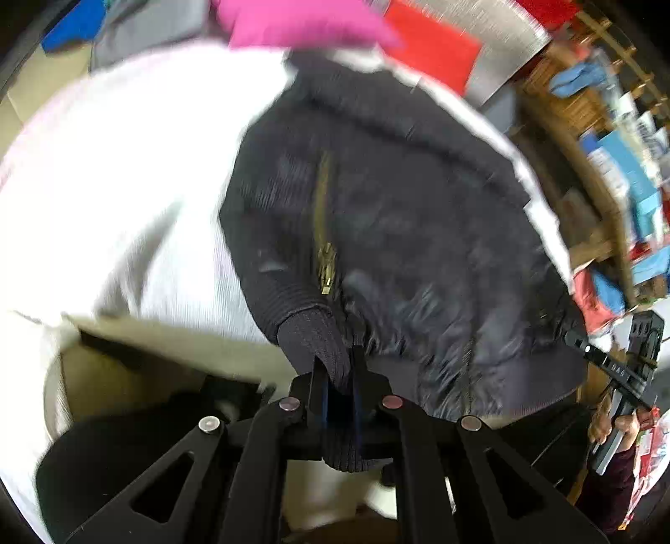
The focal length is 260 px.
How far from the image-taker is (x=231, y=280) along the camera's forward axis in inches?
6.87

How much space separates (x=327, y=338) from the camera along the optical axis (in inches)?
3.99

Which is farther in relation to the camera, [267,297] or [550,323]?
[550,323]

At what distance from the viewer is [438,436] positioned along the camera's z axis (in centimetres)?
6.2

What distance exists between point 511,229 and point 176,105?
49.5cm

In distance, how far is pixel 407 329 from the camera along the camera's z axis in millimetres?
193

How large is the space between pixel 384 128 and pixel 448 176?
0.109 meters

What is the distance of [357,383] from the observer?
0.279 feet

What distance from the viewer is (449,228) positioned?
0.260 metres

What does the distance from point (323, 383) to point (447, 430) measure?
0.044m

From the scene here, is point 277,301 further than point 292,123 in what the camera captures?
No

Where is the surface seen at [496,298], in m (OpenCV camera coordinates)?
(0.182, 0.013, 0.250)

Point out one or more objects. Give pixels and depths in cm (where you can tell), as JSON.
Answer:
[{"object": "white blanket", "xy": [117, 180]}, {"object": "black quilted jacket", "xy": [397, 234], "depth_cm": 22.7}]

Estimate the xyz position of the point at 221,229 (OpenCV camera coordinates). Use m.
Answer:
(-0.084, -0.042, 0.175)

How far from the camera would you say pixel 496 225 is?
0.312 m

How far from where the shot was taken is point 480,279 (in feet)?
0.825

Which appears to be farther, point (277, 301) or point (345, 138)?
point (345, 138)

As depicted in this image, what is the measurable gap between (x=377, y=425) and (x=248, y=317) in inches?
5.15
